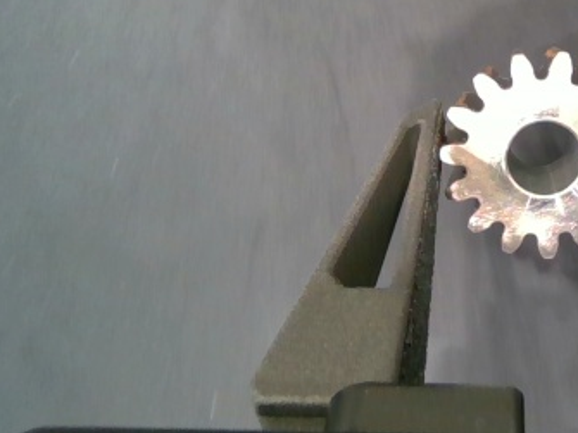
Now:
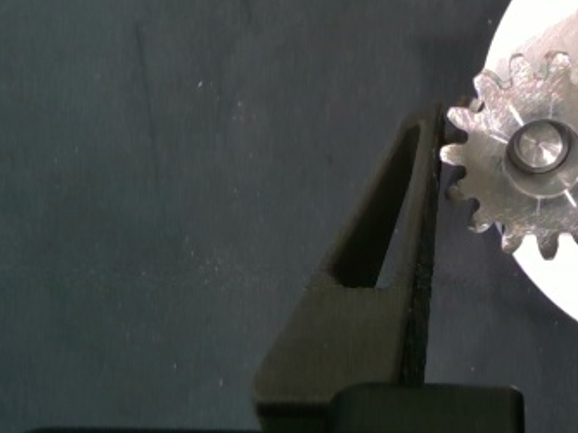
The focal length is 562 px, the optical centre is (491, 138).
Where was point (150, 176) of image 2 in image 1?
hidden
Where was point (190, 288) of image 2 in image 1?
hidden
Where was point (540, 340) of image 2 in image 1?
out of view
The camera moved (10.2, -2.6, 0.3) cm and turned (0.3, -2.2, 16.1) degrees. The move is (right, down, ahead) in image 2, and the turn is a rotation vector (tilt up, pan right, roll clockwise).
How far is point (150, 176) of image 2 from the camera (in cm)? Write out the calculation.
Match in image 1: hidden, so can't triangulate
Depth by eye ≈ 16.5 cm
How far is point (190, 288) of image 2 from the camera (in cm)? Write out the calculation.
Match in image 1: hidden, so can't triangulate
Depth by eye ≈ 17.1 cm
